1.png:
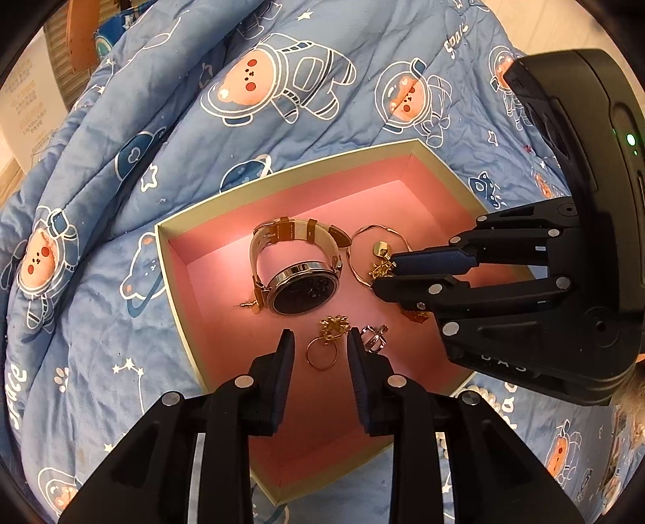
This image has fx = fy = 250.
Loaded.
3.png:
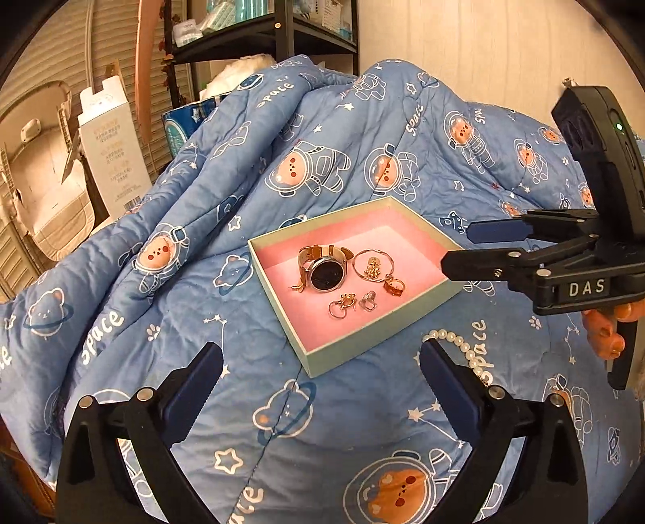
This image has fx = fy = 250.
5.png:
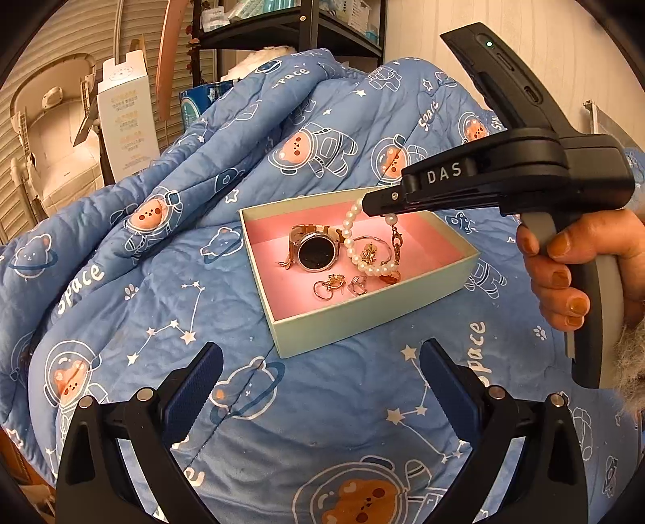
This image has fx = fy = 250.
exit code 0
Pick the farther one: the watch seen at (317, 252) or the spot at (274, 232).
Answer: The spot at (274, 232), by depth.
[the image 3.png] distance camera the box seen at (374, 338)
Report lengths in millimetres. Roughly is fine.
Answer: Somewhere near 201 millimeters.
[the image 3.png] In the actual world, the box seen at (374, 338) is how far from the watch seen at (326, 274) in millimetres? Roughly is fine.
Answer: My estimate is 84 millimeters.
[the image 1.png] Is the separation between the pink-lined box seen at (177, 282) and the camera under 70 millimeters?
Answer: No.
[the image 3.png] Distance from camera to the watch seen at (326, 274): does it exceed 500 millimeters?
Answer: No.
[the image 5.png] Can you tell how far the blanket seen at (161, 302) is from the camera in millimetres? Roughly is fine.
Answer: 192 millimeters.
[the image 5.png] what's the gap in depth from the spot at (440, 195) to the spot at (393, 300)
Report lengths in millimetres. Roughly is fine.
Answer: Roughly 82 millimeters.
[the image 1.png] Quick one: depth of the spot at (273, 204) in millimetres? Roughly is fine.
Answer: 153 millimeters from the camera.
